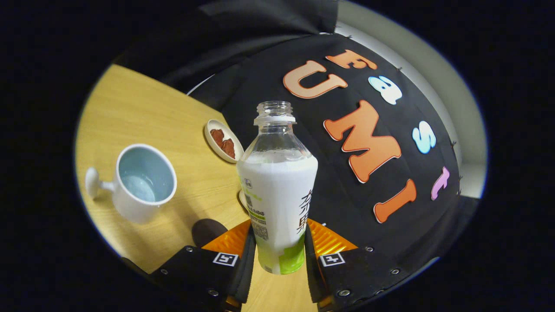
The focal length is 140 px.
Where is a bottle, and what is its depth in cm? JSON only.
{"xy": [278, 191], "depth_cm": 8.2}
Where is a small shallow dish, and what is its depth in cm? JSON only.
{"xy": [223, 140], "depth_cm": 55.7}
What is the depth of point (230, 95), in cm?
71.2
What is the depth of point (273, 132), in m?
0.093
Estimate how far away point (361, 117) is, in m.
0.532
